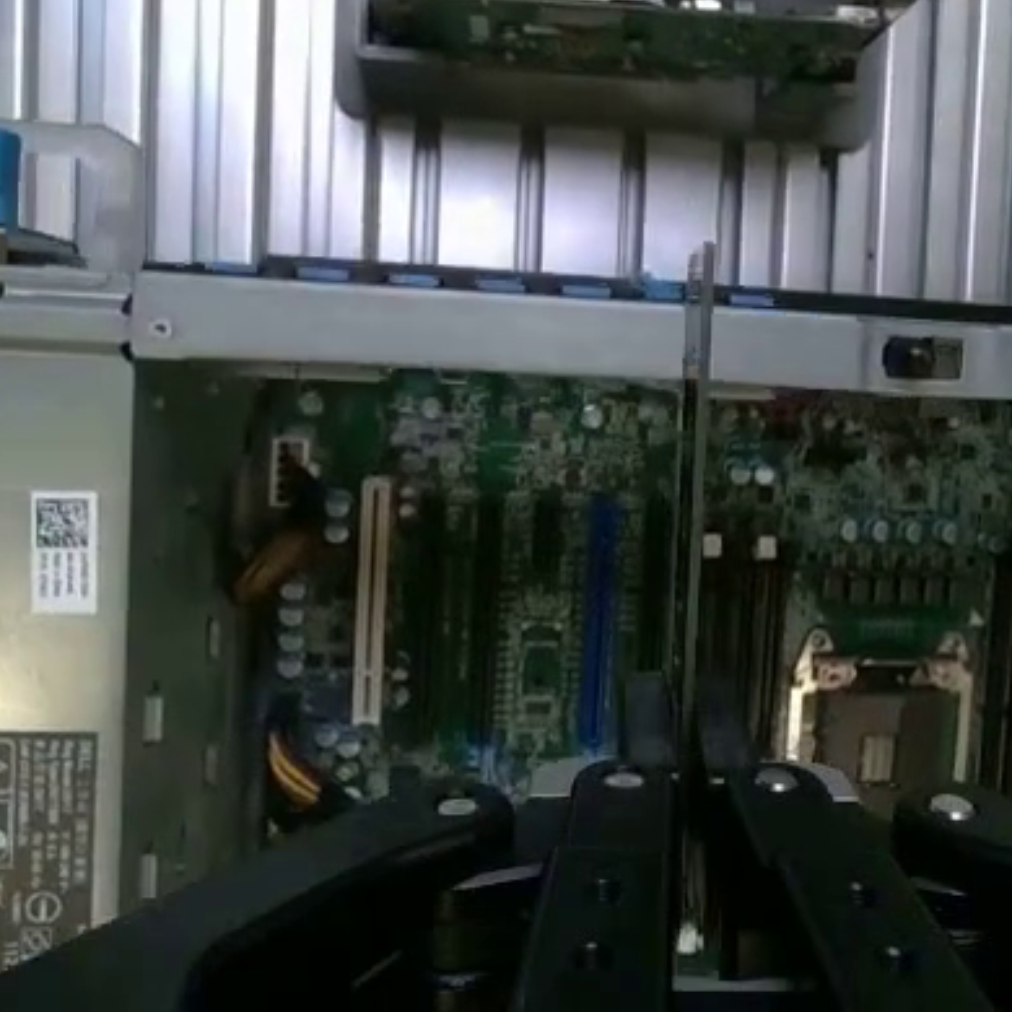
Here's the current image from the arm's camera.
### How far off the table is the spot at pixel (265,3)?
Roughly 0.0 centimeters.

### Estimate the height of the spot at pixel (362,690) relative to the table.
Roughly 3.1 centimeters.

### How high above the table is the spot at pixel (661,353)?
Roughly 17.0 centimeters.

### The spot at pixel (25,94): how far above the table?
Roughly 0.0 centimeters.

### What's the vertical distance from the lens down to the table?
Roughly 39.0 centimeters.

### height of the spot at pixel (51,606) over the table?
Roughly 16.4 centimeters.

